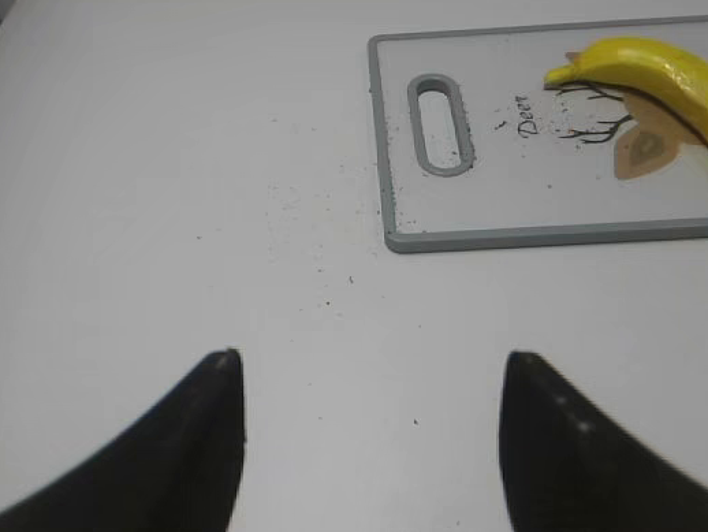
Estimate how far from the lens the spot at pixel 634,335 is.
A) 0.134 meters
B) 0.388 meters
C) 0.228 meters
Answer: B)
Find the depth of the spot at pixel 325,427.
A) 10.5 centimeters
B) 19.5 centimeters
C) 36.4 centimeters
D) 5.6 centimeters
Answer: C)
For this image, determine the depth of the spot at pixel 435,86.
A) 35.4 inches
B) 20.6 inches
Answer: B)
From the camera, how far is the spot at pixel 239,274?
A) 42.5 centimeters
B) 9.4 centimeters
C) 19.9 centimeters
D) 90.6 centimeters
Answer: A)
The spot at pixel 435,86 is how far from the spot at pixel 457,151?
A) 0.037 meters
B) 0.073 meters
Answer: B)
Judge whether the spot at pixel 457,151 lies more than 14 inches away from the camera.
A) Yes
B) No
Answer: A)
